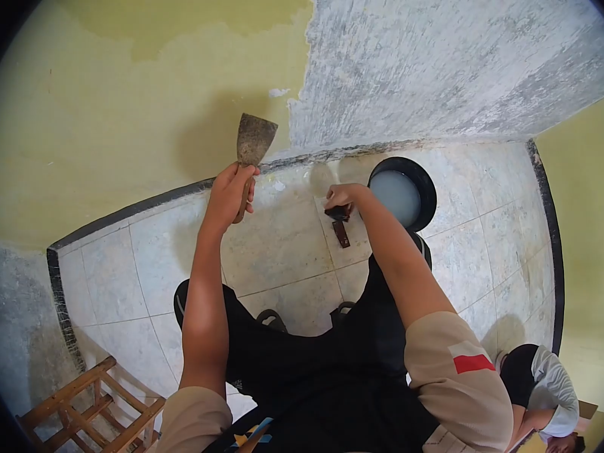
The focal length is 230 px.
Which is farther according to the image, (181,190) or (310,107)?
(181,190)

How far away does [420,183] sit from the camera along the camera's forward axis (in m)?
0.675

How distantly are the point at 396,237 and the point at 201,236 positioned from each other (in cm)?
33.3

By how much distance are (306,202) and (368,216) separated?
16.35 inches

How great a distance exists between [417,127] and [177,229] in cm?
97.5

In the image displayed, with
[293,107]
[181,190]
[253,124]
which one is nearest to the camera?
[253,124]

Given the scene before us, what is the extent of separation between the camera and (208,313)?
33.4cm

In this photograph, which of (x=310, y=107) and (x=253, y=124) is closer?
(x=253, y=124)

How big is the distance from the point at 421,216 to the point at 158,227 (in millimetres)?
970

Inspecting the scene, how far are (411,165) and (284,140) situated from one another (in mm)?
399

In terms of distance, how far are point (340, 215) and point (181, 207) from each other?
1.998ft

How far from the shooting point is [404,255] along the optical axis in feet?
1.157

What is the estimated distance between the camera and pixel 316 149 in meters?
0.752

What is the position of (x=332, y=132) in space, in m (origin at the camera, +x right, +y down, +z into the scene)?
(0.087, -0.280, 0.645)

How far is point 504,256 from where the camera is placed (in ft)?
2.829

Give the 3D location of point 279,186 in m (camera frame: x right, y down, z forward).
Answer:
(-0.083, -0.150, 0.852)

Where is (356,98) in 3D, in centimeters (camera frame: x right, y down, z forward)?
(12.8, -30.8, 48.7)

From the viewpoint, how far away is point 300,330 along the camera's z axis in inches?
31.32

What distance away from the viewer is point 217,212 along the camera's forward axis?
1.171ft

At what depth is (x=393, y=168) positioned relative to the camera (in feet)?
2.246

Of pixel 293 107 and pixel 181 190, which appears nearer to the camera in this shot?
pixel 293 107

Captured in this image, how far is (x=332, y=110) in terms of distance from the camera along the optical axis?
1.730 feet

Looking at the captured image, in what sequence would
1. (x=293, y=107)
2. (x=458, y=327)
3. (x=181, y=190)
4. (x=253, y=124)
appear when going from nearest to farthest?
(x=458, y=327) → (x=253, y=124) → (x=293, y=107) → (x=181, y=190)
